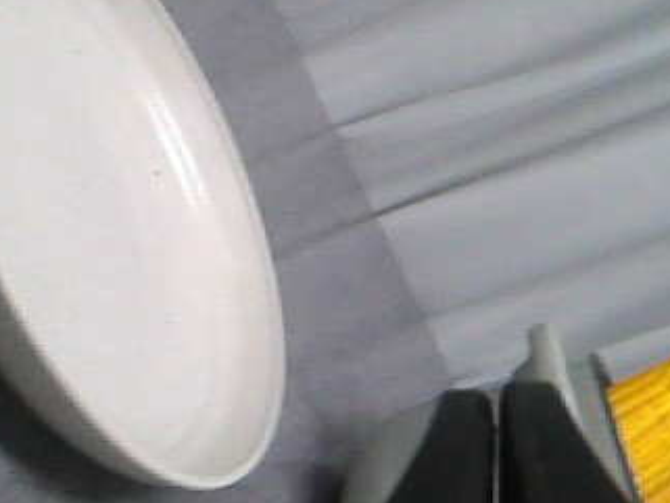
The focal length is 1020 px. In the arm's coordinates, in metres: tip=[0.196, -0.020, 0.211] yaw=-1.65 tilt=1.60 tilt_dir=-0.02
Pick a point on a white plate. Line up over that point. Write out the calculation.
White plate: at (82, 193)
Where the gripper would land: left of the image
Gap right in the image ≈ -0.019 m (measured parallel to the ground, though from here the point appears right of the landing spot)
Gap up in the image ≈ 0.196 m
Image right, in the arm's axes = (cos(yaw), sin(yaw)) = (cos(-1.65), sin(-1.65)) = (-0.079, -0.997)
Image up, in the arm's axes = (-sin(yaw), cos(yaw)) = (0.997, -0.079)
Move = gap right · image right + gap up · image up = -0.019 · (-0.079, -0.997) + 0.196 · (0.997, -0.079) = (0.197, 0.003) m
Goal = tip + move = (0.196, -0.020) + (0.197, 0.003) = (0.393, -0.017) m
Length of the move = √(0.197² + 0.003²) = 0.197 m
Lined up to begin with (within 0.02 m)? 0.197 ≥ 0.02, so no
